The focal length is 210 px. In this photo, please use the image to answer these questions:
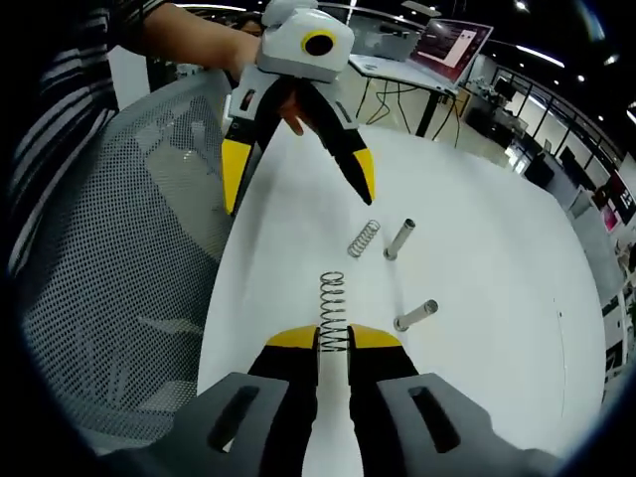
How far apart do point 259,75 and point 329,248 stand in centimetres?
18.8

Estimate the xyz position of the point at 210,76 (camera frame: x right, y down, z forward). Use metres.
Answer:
(-0.162, -0.226, 0.199)

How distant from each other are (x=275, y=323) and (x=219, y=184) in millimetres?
197

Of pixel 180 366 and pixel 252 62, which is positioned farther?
pixel 180 366

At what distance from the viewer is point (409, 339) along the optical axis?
178mm

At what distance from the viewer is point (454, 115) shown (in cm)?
344.1

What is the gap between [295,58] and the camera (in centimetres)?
12.2

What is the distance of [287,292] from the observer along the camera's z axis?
196mm

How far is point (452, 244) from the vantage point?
259 millimetres

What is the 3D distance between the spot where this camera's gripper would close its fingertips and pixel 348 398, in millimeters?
80

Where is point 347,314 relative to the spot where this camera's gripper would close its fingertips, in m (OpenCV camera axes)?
(0.017, 0.012, 0.064)

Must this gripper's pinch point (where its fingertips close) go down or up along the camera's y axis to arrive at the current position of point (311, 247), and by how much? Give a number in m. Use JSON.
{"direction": "up", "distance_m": 0.050}

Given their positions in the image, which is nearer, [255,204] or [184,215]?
[184,215]

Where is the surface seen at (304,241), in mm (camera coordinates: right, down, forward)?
(-23, 6, 234)

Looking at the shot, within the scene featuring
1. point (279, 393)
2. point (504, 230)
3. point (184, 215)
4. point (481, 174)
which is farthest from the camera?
point (481, 174)

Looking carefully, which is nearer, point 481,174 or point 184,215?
point 184,215

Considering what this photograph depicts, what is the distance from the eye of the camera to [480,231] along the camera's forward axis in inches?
11.29

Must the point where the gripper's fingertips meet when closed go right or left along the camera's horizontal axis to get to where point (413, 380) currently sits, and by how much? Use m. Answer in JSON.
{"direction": "right", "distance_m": 0.025}

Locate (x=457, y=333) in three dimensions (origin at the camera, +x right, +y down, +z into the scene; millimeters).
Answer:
(147, 107, 182)

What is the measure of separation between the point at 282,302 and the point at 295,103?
198mm

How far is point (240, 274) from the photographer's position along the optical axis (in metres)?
0.201

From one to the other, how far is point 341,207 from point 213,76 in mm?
273

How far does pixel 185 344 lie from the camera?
16.8cm

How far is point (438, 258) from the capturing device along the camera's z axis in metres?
0.241

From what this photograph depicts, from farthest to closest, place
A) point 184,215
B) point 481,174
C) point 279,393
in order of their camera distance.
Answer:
point 481,174 → point 184,215 → point 279,393

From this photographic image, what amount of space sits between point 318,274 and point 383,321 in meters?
0.080

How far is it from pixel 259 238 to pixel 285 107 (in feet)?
0.479
